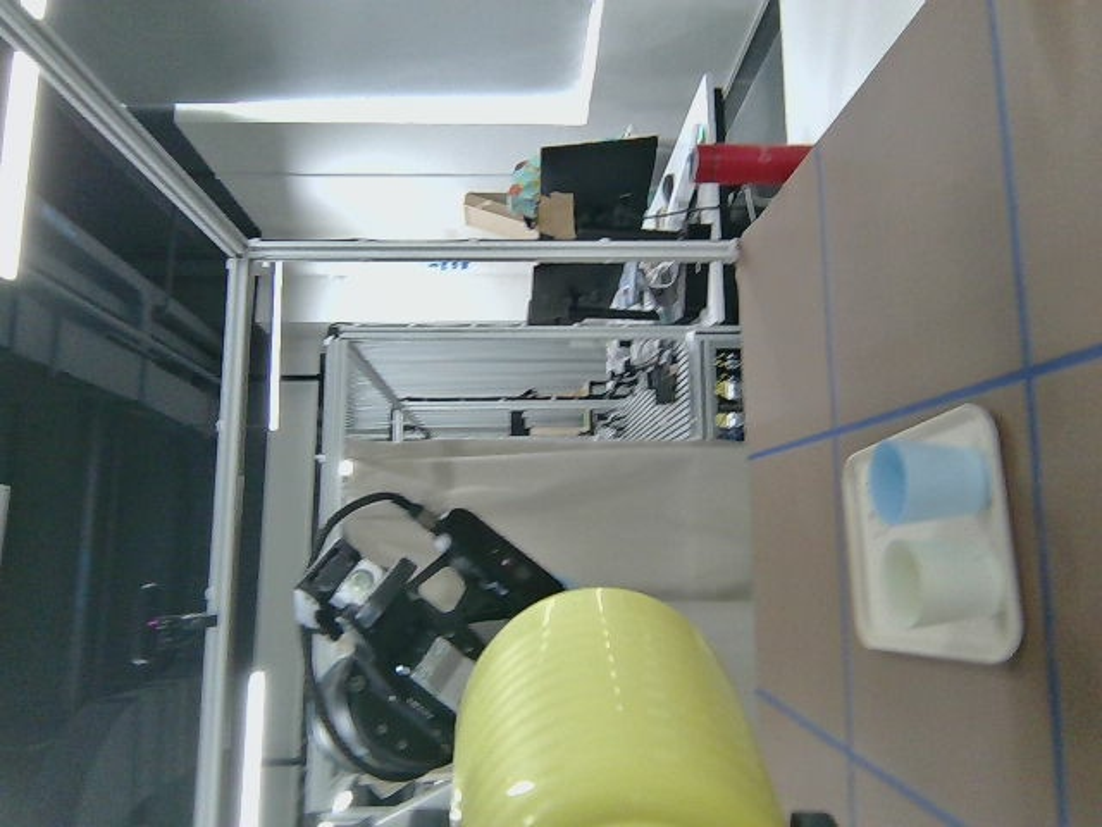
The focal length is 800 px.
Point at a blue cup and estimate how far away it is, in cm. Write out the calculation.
Location: (920, 481)
Endpoints: (929, 443), (929, 519)
Apparent size = 519 − 443 = 76 px
Real size ≈ 6.6 cm
Distance = focal length × real size ÷ apparent size = 800 × 6.6 ÷ 76 = 69.5 cm
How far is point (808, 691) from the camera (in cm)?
114.1
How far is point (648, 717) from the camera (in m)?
0.168
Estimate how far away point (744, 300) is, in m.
1.463
